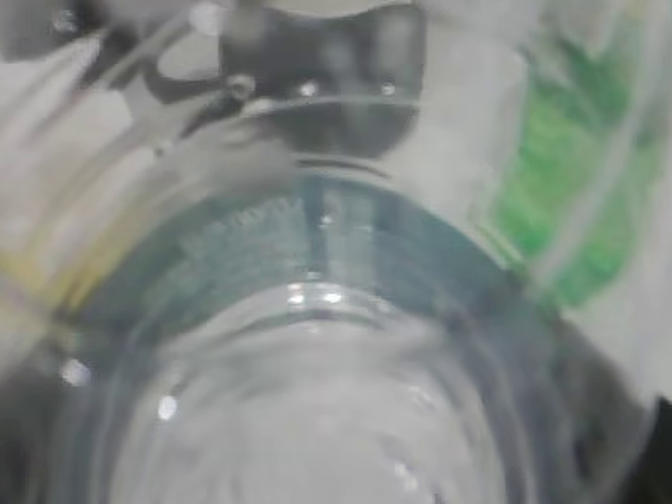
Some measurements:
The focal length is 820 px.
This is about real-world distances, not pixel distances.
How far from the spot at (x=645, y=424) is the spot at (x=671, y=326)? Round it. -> 23 cm
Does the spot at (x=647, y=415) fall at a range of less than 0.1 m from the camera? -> yes
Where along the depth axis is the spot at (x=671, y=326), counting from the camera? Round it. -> 30 cm
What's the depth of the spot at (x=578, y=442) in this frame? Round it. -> 8 cm
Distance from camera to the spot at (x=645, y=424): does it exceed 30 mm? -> yes
